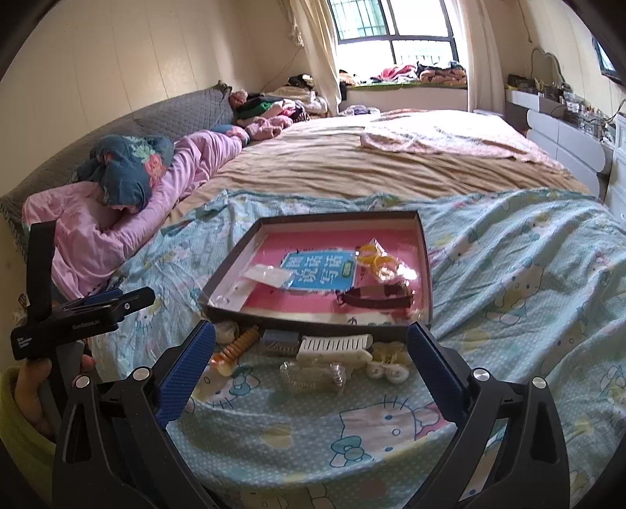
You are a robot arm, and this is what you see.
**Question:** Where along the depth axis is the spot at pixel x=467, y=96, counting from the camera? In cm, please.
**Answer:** About 175.3 cm.

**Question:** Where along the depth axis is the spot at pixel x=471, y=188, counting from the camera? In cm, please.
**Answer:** About 44.3 cm.

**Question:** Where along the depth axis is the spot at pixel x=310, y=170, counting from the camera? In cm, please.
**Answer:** About 73.7 cm.

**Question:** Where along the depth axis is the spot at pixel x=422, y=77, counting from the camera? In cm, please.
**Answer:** About 188.7 cm.

